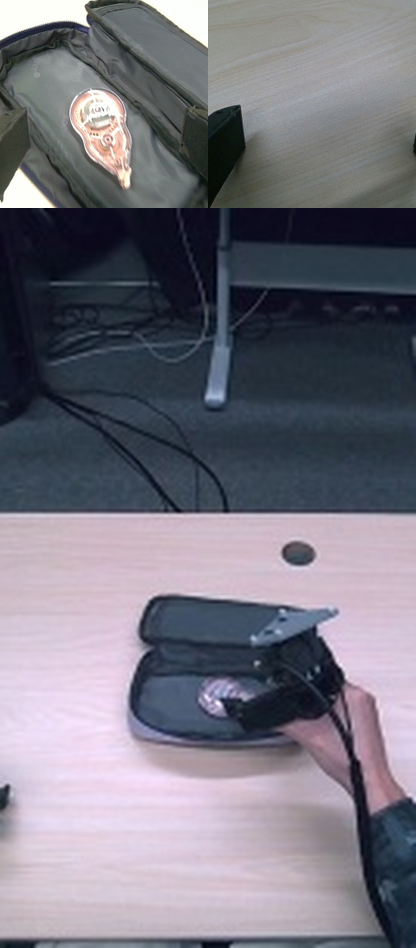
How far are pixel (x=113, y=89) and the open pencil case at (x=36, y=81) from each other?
8.3 cm

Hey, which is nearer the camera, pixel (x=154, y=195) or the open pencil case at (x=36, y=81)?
Pixel (x=154, y=195)

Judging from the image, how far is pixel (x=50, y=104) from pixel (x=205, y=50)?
17.7 cm

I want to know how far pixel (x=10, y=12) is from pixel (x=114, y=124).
22.2 cm

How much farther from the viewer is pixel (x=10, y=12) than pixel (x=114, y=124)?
7.5 cm

